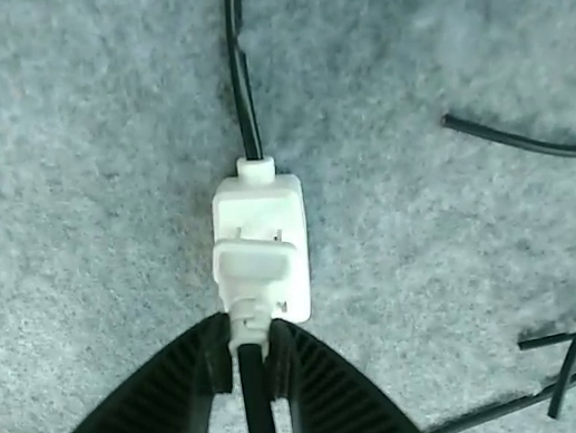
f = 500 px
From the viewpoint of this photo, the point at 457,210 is seventeen centimetres away.
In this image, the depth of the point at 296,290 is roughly sixteen centimetres.
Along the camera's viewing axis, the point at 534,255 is eighteen centimetres out.
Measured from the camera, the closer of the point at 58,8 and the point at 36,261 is the point at 58,8.
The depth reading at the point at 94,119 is sixteen centimetres.
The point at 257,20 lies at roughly fifteen centimetres from the camera.
